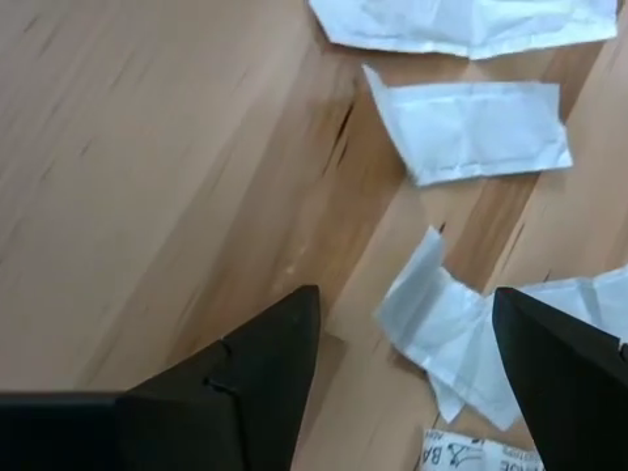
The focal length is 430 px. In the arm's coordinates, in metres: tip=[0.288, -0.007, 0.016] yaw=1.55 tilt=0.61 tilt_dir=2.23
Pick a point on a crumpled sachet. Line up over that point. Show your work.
Crumpled sachet: at (472, 326)
Where the gripper would land: (390, 308)
Error right in the image: about 0.027 m
Error up in the image: about -0.006 m
Image right, in the arm's axes = (cos(yaw), sin(yaw)) = (cos(1.55), sin(1.55)) = (0.021, 1.000)
Image up, in the arm's axes = (-sin(yaw), cos(yaw)) = (-1.000, 0.021)
Move = error right * image right + error up * image up = 0.027 * (0.021, 1.000) + (-0.006) * (-1.000, 0.021) = (0.007, 0.027) m
Target = tip + move = (0.288, -0.007) + (0.007, 0.027) = (0.295, 0.020) m
Distance to move = sqrt(0.007^2 + 0.027^2) = 0.028 m
Lined up to begin with (within 0.02 m)? 0.028 >= 0.02, so no
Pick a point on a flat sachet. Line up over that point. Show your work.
Flat sachet: at (467, 128)
Where the gripper would land: (390, 308)
Error right in the image: about 0.022 m
Error up in the image: about 0.050 m
Image right, in the arm's axes = (cos(yaw), sin(yaw)) = (cos(1.55), sin(1.55)) = (0.021, 1.000)
Image up, in the arm's axes = (-sin(yaw), cos(yaw)) = (-1.000, 0.021)
Move = error right * image right + error up * image up = 0.022 * (0.021, 1.000) + 0.050 * (-1.000, 0.021) = (-0.050, 0.023) m
Target = tip + move = (0.288, -0.007) + (-0.050, 0.023) = (0.238, 0.016) m
Distance to move = sqrt((-0.050)^2 + 0.023^2) = 0.055 m
Lined up to begin with (within 0.02 m)? 0.055 >= 0.02, so no
